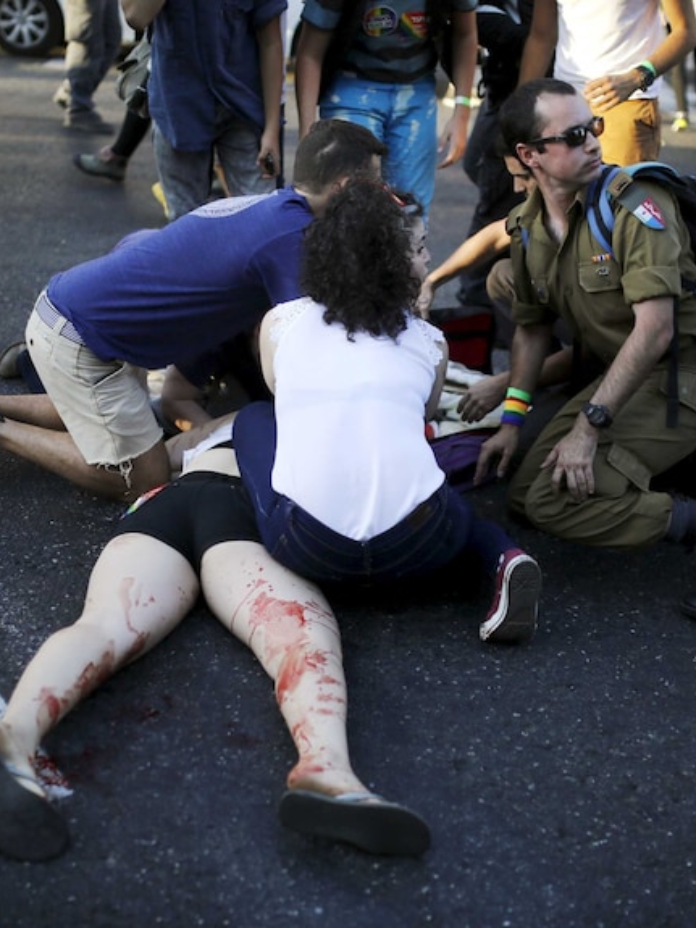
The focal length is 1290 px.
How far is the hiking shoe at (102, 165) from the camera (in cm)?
704.3
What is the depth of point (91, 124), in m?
8.219
